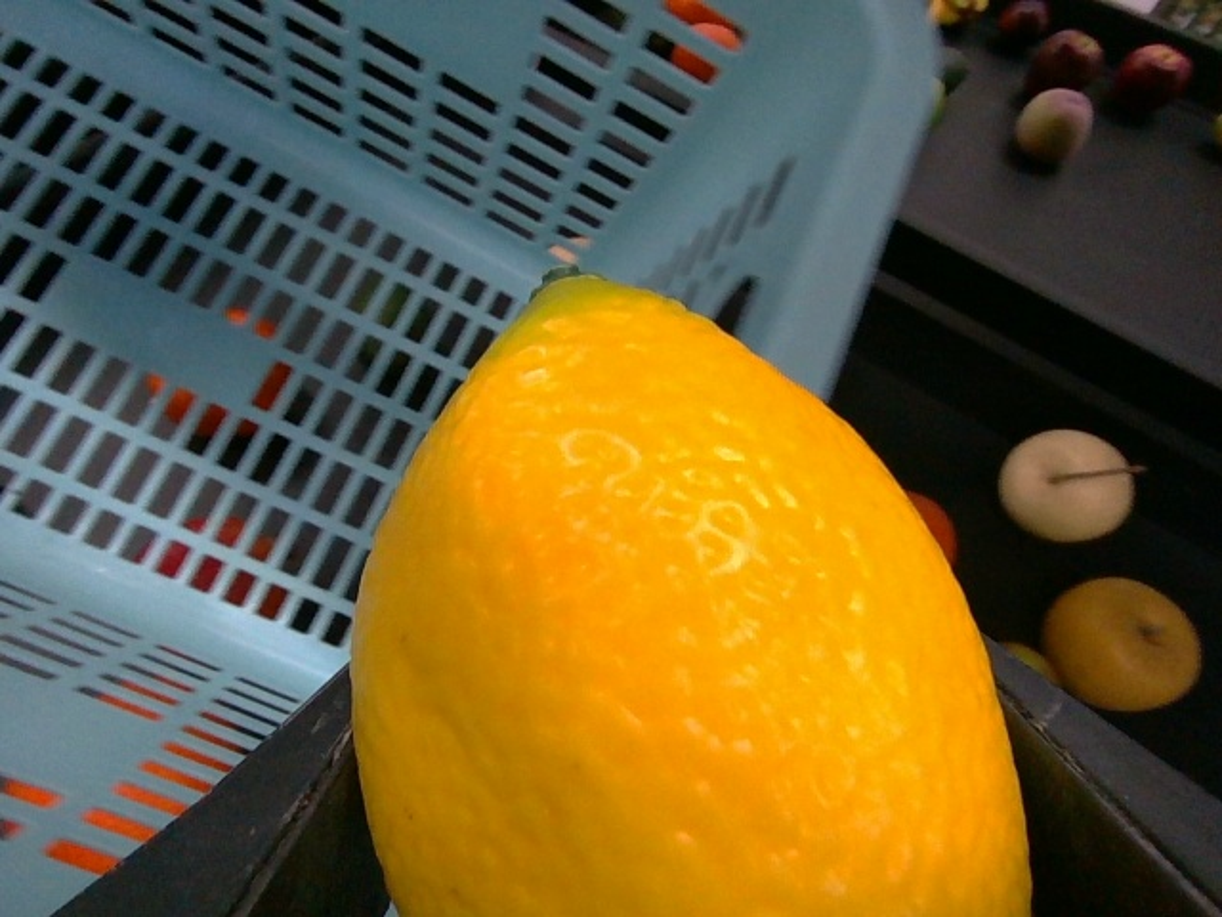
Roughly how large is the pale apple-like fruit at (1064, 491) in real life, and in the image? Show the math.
Physical size ≈ 8.2 cm
Edges: (1046, 538), (1088, 434)
Apparent size = √((1088 - 1046)² + (538 - 434)²) = 112 px
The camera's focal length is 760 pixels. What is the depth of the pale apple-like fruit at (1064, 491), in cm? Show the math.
Depth = focal length · physical size / apparent size = 760 · 8.2 / 112 = 55.6 cm
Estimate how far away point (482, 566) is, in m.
0.062
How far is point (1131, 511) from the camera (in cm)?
61.7
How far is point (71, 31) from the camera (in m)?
0.298
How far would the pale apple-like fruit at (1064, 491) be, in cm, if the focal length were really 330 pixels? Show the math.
Depth = focal length · physical size / apparent size = 330 · 8.2 / 112 = 24.2 cm
